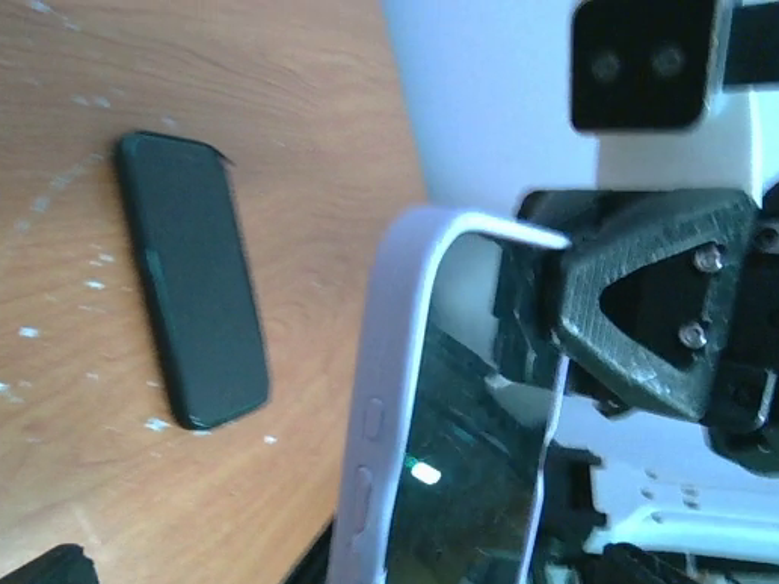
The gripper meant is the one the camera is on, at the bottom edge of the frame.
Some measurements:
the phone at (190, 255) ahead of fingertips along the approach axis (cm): 22.6
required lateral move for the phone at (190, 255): left
